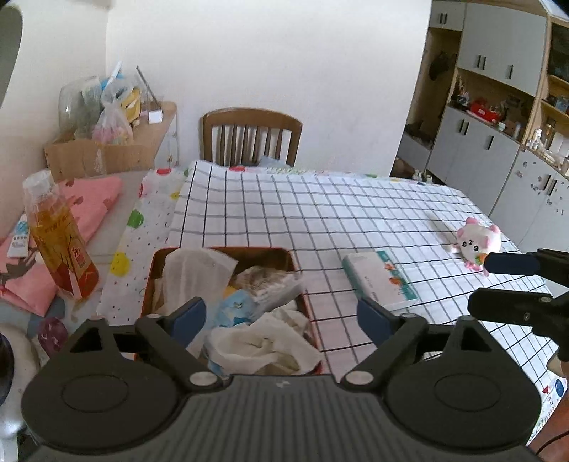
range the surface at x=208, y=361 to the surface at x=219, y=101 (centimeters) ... 118
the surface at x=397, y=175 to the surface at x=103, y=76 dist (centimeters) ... 281
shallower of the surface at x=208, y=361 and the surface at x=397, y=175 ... surface at x=208, y=361
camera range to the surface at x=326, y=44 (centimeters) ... 103
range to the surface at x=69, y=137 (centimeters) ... 51
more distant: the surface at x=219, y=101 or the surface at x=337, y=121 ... surface at x=337, y=121
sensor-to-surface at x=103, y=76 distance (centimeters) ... 82
